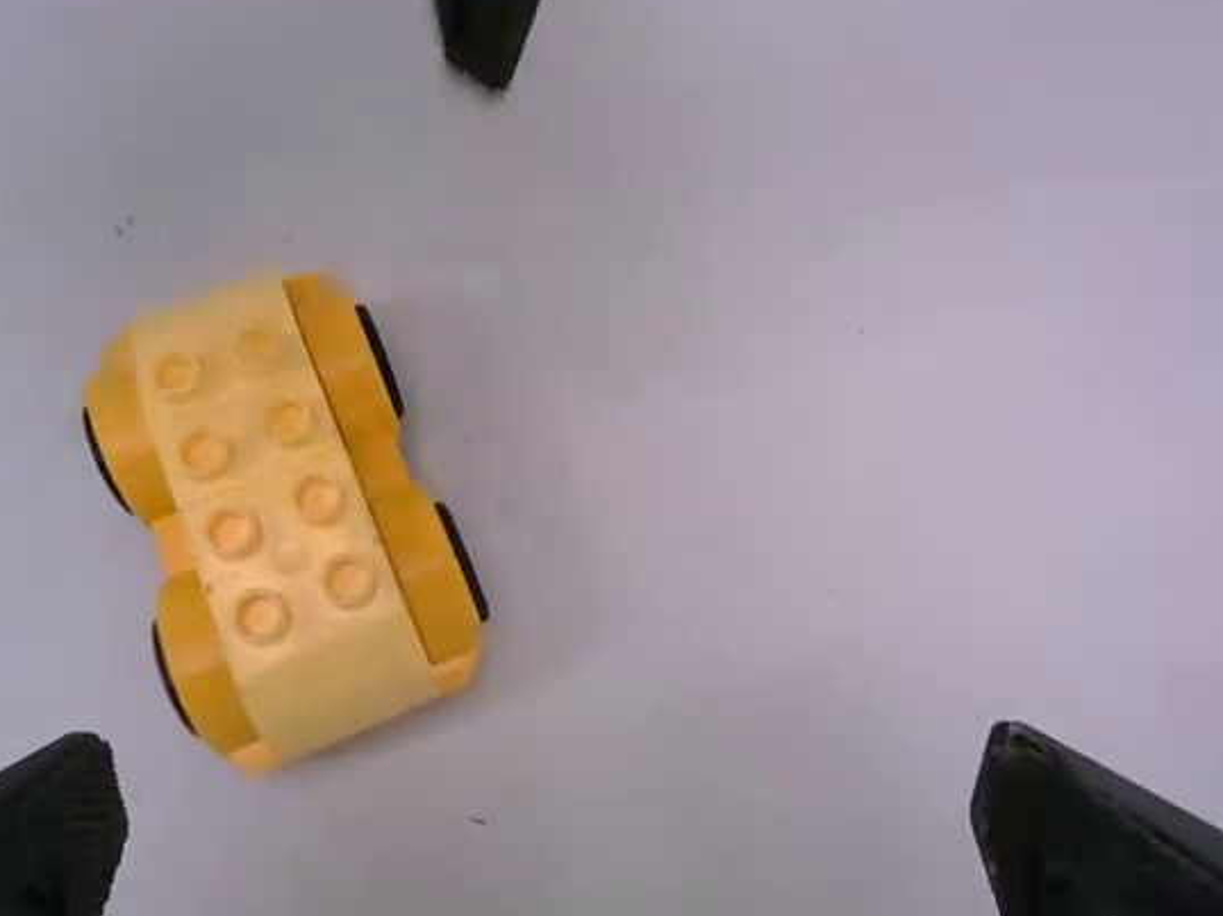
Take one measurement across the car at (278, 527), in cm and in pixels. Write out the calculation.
True size ≈ 8.8 cm
Edges: (186, 302), (362, 733)
Apparent size = √((362 − 186)² + (733 − 302)²) = 466 px
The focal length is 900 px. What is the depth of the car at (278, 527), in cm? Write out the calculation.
Depth = focal length × true size / apparent size = 900 × 8.8 / 466 = 17.0 cm
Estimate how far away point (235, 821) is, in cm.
18.0
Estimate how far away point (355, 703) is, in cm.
15.9
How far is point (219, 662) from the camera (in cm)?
15.5
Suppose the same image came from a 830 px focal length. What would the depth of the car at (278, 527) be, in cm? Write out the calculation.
Depth = focal length × true size / apparent size = 830 × 8.8 / 466 = 15.7 cm
